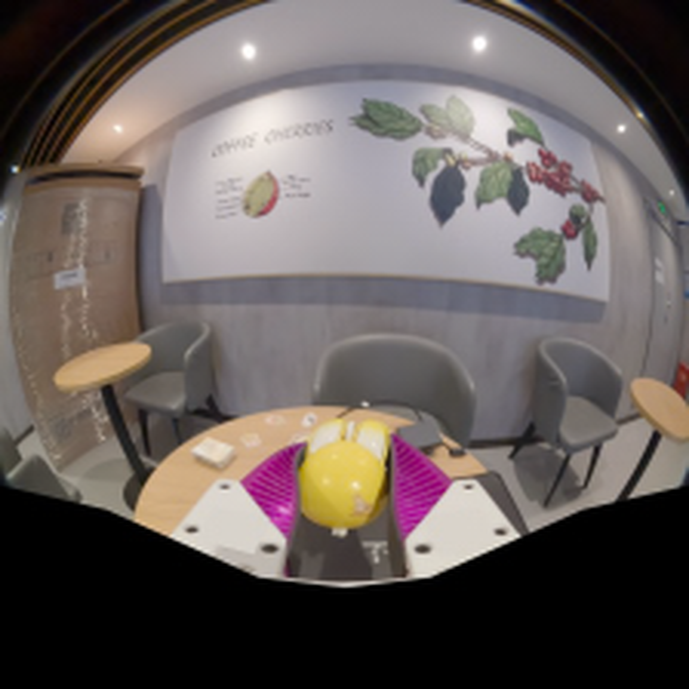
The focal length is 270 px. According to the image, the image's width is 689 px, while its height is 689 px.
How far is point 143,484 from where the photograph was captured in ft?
3.267

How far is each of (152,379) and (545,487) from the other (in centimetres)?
254.1

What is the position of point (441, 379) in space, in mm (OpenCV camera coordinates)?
(410, 154, 1092)

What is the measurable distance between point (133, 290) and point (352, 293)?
1654mm

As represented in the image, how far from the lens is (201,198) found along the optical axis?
4.285 feet

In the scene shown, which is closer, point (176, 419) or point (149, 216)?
point (176, 419)

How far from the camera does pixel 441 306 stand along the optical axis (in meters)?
1.308

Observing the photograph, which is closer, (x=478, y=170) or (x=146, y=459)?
(x=478, y=170)

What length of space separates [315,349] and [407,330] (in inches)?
20.41

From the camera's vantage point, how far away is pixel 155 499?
0.883 ft

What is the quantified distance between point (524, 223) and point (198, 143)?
201.7 centimetres

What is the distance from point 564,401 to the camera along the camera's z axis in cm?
85.8

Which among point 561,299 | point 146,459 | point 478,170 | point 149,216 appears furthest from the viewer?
point 149,216

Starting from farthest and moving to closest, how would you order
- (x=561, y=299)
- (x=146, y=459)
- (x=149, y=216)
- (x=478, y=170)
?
(x=149, y=216) → (x=146, y=459) → (x=561, y=299) → (x=478, y=170)

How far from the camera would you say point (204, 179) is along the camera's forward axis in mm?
1262

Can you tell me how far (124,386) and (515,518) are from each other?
6.579 ft

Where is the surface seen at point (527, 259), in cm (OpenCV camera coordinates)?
(94.5, -43.3, 110.7)

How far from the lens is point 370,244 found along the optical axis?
1253 mm

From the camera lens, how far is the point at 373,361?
1.184 metres

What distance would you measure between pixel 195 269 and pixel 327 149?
1068mm

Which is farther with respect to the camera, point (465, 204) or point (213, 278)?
point (213, 278)

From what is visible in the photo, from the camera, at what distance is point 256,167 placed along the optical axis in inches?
47.17

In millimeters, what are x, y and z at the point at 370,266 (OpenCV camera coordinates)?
(126, -382, 1289)
